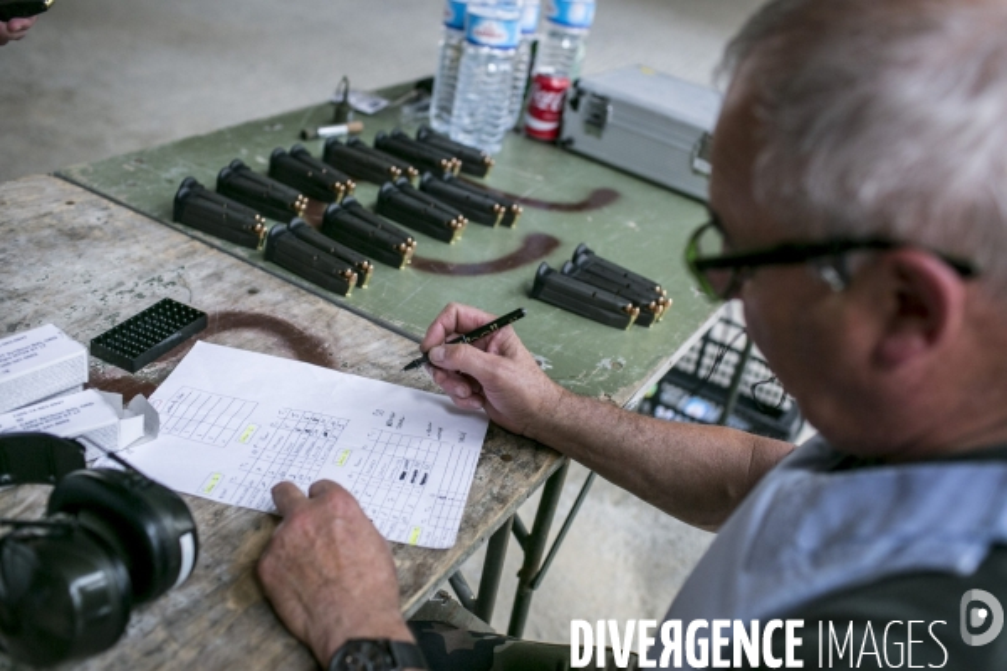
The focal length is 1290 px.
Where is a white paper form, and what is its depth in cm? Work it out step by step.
Pixel: (314, 440)
Edges: (153, 403), (472, 470)
Size in the image = √((472 − 153)² + (470 − 403)²) = 326 px
Real size ≈ 30.4 cm
Depth = focal length × real size / size in the image = 1290 × 30.4 / 326 = 120.3 cm
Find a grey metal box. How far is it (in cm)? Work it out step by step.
Pixel: (645, 126)
Edges: (568, 99), (709, 148)
Size in the image = √((709 − 568)² + (148 − 99)²) = 149 px
Real size ≈ 21.3 cm
Depth = focal length × real size / size in the image = 1290 × 21.3 / 149 = 184.4 cm
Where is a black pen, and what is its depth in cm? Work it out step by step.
Pixel: (474, 334)
Edges: (403, 369), (524, 311)
Size in the image = √((524 − 403)² + (369 − 311)²) = 134 px
Real size ≈ 13.5 cm
Depth = focal length × real size / size in the image = 1290 × 13.5 / 134 = 130.0 cm
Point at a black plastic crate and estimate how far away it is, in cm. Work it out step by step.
Pixel: (714, 388)
Edges: (668, 371), (799, 411)
Size in the image = √((799 − 668)² + (411 − 371)²) = 137 px
Real size ≈ 22.1 cm
Depth = focal length × real size / size in the image = 1290 × 22.1 / 137 = 208.1 cm
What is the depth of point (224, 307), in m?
1.353
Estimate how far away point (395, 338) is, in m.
1.361
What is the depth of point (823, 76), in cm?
92.2
